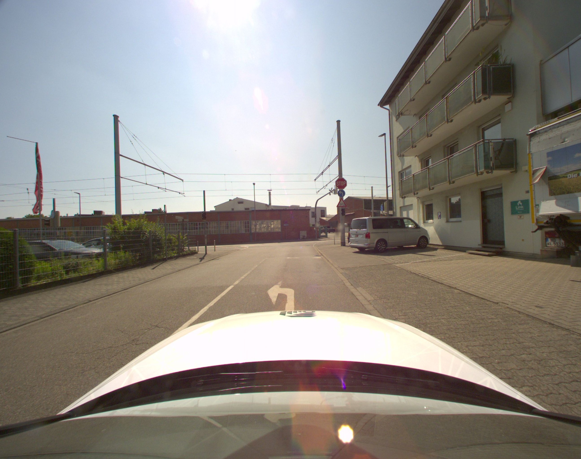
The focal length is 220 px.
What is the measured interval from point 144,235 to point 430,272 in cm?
1229

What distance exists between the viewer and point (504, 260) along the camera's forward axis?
7646mm

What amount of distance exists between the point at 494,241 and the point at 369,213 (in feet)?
124

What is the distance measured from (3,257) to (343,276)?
909cm

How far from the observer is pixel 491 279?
5294 mm

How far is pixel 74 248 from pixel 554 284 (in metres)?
12.9

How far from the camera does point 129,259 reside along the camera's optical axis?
31.0 ft

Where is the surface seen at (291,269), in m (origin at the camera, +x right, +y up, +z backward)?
(-0.11, -1.57, -8.35)

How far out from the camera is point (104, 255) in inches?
370

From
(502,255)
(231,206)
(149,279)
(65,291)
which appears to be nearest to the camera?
(65,291)

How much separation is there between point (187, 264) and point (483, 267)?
11783mm

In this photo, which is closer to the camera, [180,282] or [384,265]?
[180,282]

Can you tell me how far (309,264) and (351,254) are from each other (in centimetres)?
318

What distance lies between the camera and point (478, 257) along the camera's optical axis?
8.59 metres

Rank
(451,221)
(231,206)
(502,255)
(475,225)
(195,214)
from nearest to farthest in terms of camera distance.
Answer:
(502,255), (475,225), (451,221), (195,214), (231,206)

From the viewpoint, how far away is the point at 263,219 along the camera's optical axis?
36220 millimetres

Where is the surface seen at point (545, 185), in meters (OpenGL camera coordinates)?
(5.92, 1.00, -5.12)

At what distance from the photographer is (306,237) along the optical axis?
3717 cm

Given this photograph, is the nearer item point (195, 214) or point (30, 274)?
point (30, 274)

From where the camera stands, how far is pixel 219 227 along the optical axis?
35.5 m

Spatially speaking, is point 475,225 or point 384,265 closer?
point 384,265

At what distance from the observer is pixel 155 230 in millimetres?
11824

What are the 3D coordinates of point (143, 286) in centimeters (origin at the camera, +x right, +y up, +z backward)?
(-458, -173, -657)
